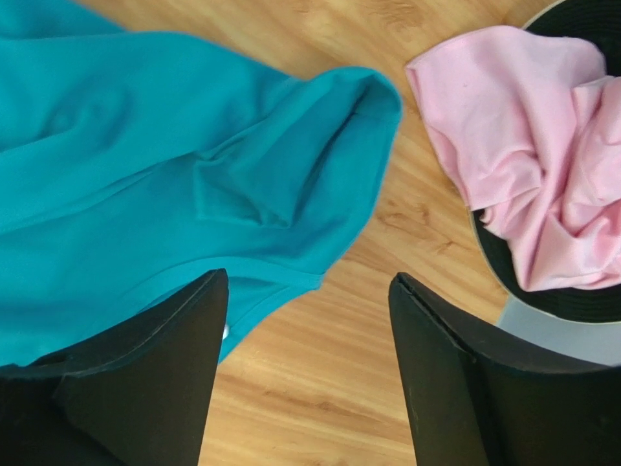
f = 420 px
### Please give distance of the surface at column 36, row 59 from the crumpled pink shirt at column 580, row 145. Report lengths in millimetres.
About 372mm apart.

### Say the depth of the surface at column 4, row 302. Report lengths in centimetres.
About 24.2cm.

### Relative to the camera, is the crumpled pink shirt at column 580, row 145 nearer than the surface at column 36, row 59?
no

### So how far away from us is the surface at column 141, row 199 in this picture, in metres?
Approximately 0.262m.

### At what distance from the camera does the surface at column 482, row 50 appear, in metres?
Its depth is about 0.323m.

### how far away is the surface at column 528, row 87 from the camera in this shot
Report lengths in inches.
Close to 12.3in.

